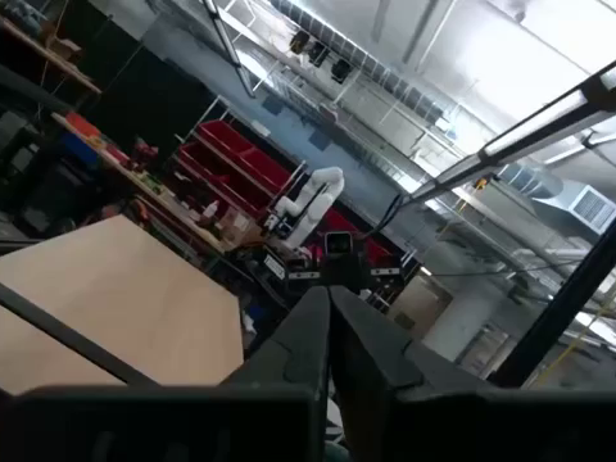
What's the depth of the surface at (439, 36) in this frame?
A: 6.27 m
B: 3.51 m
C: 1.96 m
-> B
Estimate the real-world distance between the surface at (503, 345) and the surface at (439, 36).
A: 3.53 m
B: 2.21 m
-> A
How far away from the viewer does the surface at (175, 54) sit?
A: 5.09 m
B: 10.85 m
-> A
